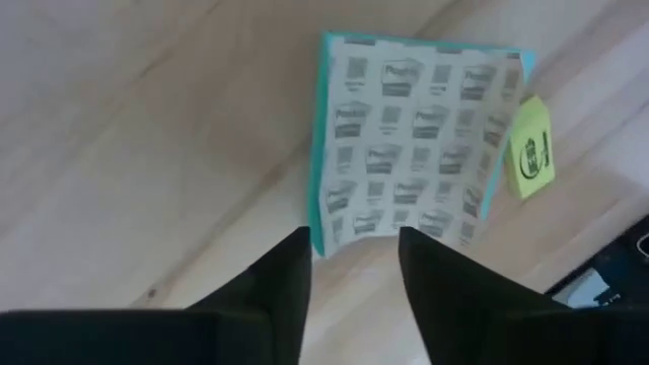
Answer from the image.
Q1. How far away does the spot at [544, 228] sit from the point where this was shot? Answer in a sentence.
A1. From the lens, the spot at [544, 228] is about 0.193 meters away.

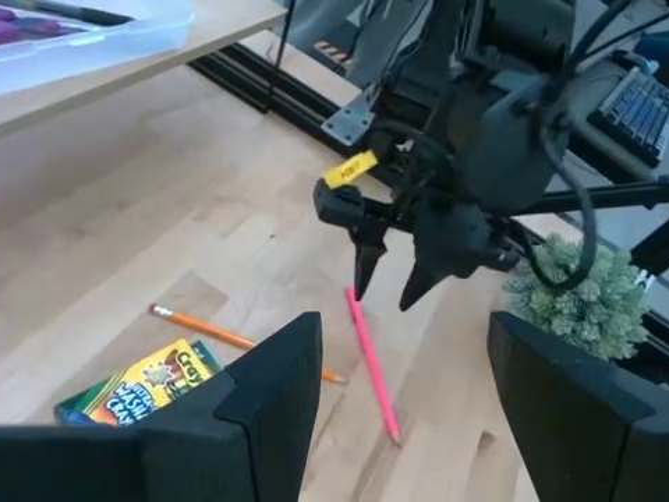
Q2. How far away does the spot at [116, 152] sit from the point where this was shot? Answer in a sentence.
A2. From the lens, the spot at [116, 152] is about 0.513 meters away.

